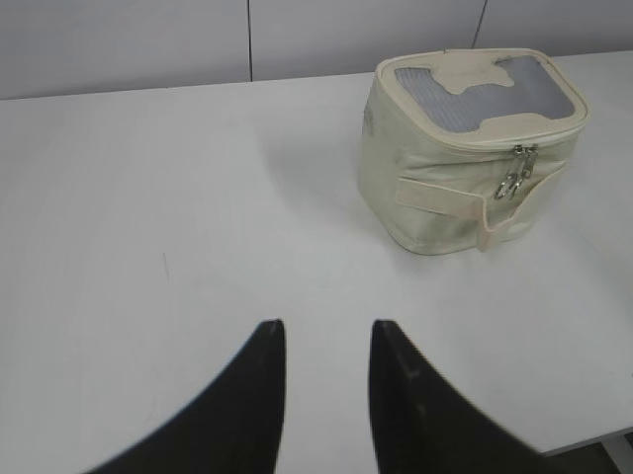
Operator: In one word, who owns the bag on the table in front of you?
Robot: Unknown
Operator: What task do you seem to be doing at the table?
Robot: Possibly reaching for the zippered bag
Operator: Which one's nearer, the point at <143, 189> or the point at <90, 272>?
Robot: The point at <90, 272>.
Operator: Hey, which is nearer the camera, the point at <213, 284> or the point at <356, 445>?
Robot: The point at <356, 445>.
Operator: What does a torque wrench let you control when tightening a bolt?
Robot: How much torque is applied
Operator: Tell me whether the sliders at <520, 169> is closer to the camera than the point at <186, 39>. Return a boolean.
Robot: True
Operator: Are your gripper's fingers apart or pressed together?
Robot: Apart
Operator: i need the depth for the point at <523, 447>
No need to be exact.
Robot: 7 cm.
